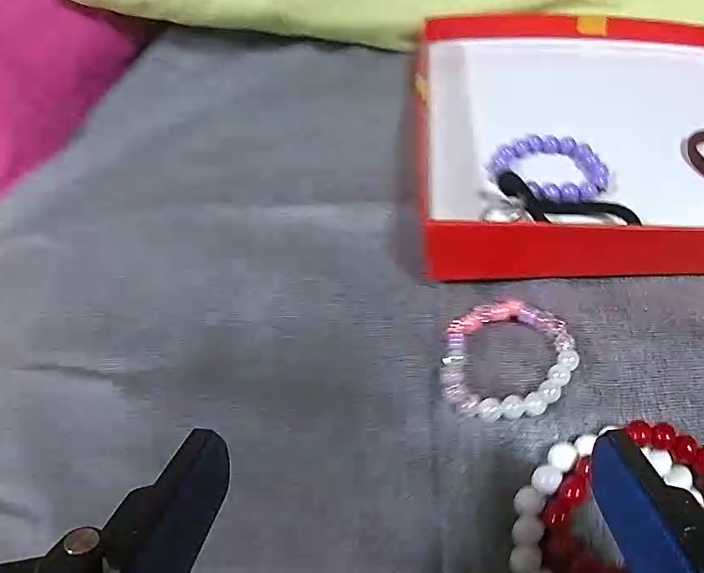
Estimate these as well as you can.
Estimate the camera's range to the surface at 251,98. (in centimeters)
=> 36.7 cm.
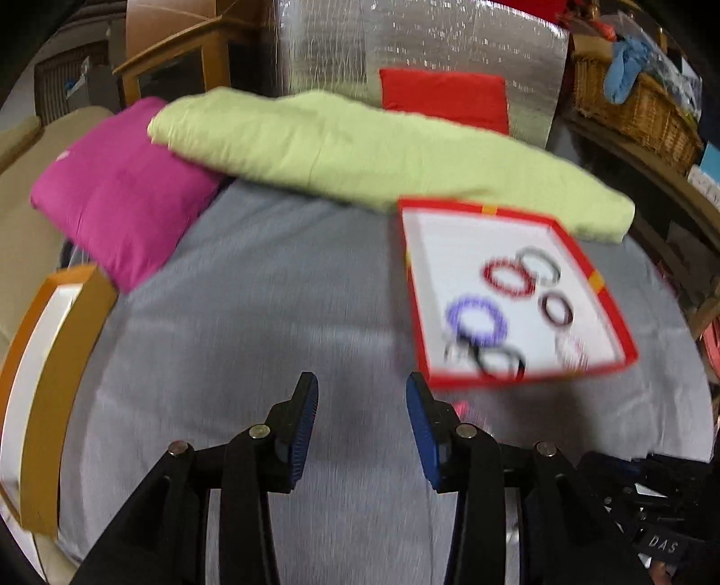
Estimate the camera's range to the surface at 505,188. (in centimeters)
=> 36.2 cm.
